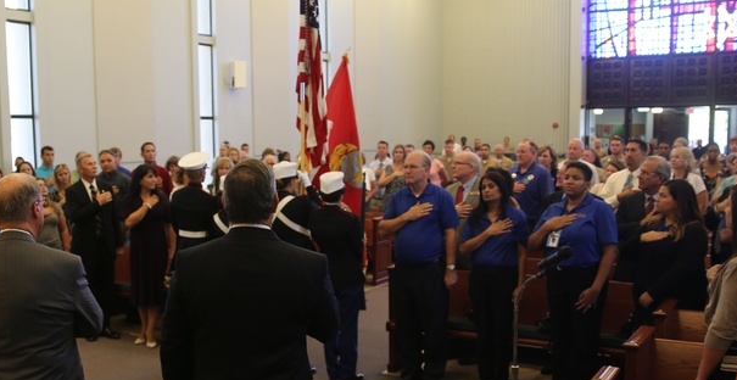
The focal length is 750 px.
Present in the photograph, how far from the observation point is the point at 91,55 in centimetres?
1015

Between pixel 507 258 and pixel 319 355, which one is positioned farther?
pixel 319 355

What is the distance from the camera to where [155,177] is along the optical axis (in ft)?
19.4

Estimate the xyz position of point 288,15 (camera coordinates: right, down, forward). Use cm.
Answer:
(-151, -325, 1381)

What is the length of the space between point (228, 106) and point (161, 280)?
7.01 meters

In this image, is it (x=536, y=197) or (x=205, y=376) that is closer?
(x=205, y=376)

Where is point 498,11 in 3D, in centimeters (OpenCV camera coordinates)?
(308, -430, 1855)

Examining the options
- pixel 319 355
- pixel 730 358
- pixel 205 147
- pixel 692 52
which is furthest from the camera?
pixel 692 52

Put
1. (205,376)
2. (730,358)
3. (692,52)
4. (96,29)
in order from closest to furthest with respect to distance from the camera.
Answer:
(205,376) < (730,358) < (96,29) < (692,52)

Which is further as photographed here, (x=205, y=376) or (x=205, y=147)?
(x=205, y=147)

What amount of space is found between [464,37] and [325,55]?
5.36 metres

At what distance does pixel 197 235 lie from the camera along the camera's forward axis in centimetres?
534

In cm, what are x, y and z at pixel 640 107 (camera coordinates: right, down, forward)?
(589, -181, 1731)

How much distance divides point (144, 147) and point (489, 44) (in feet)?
40.3

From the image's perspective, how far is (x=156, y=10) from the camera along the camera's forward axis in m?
11.1

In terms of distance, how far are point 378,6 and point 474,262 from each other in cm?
1246

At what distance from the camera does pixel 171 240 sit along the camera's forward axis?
20.0 ft

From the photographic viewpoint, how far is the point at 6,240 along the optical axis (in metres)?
2.25

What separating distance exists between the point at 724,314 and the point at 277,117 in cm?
1120

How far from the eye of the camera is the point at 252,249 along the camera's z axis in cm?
219

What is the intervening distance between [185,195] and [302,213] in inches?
37.2

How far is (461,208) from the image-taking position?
532cm

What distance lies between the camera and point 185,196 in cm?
533
